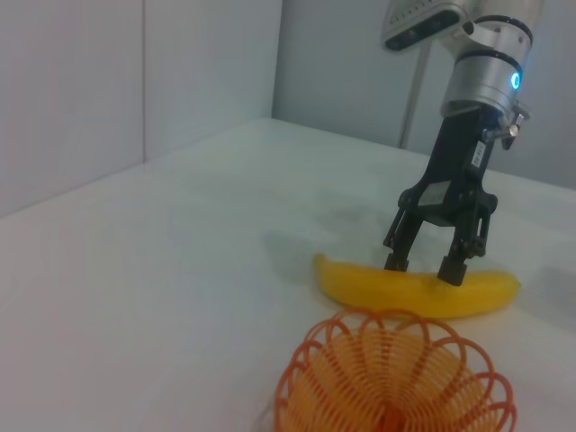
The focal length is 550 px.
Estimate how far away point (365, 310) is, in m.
0.44
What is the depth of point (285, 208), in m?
0.62
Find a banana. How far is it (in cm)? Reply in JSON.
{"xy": [371, 288], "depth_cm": 44.6}
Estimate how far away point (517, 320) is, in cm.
47.6
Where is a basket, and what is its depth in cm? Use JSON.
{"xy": [366, 375], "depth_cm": 36.4}
